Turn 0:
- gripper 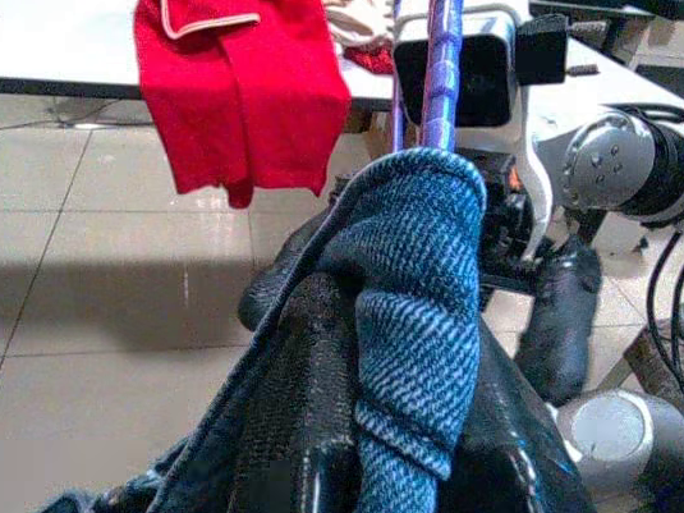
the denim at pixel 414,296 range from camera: 6.2 cm
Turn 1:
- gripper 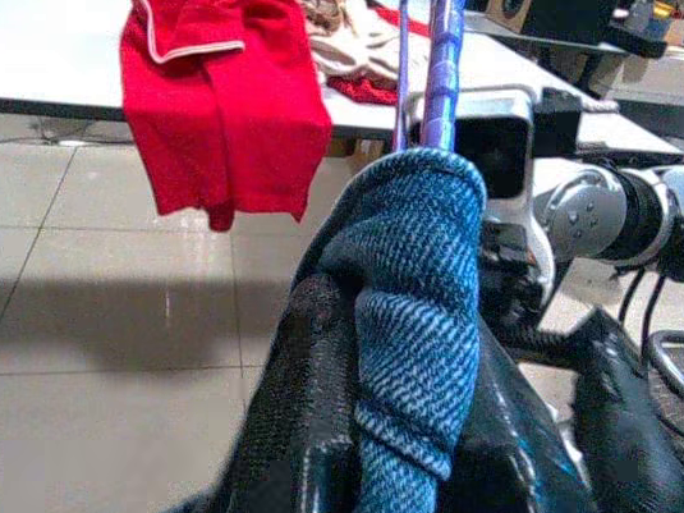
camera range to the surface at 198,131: 61.2 cm
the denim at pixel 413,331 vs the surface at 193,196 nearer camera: the denim at pixel 413,331
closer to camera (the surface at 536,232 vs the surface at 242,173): the surface at 536,232
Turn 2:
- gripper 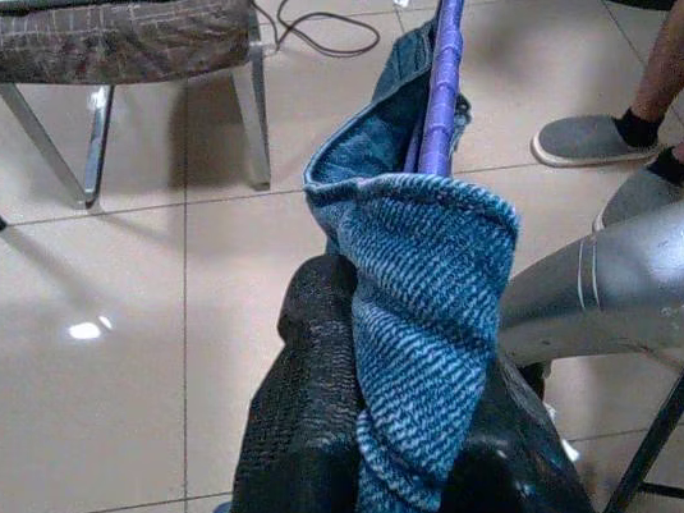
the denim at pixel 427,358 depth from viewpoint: 5.5 cm
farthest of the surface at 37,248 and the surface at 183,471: the surface at 37,248
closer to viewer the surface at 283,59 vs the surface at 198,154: the surface at 198,154
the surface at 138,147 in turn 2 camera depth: 112.7 cm
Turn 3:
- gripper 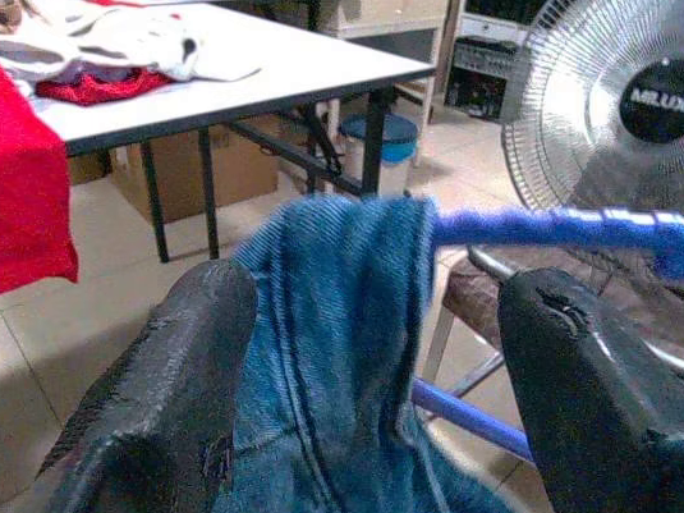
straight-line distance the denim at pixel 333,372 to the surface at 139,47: 63.0 cm
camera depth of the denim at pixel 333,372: 12.4 cm
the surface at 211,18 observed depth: 105.9 cm
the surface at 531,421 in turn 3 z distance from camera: 8.5 cm
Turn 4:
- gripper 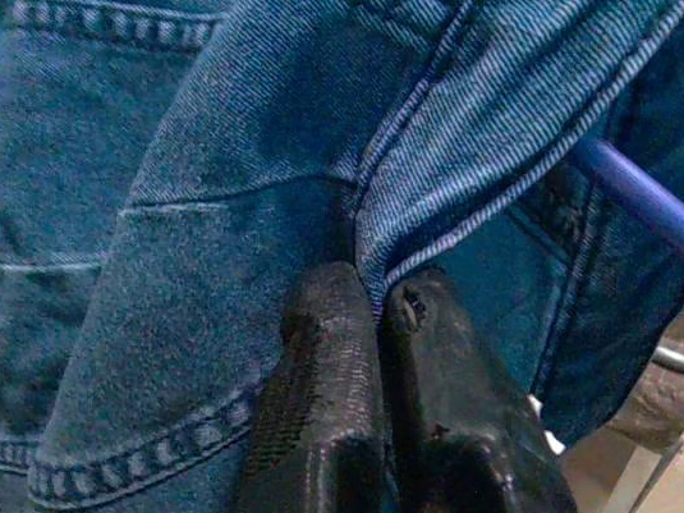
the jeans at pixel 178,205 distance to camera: 9.7 cm
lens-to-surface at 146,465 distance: 9.9 cm
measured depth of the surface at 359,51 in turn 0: 75.1 cm
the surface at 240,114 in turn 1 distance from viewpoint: 61.7 cm
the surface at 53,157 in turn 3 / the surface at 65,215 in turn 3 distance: 5.9 cm
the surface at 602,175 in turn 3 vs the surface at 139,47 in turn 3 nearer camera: the surface at 139,47 in turn 3
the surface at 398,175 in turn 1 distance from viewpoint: 7.2 cm
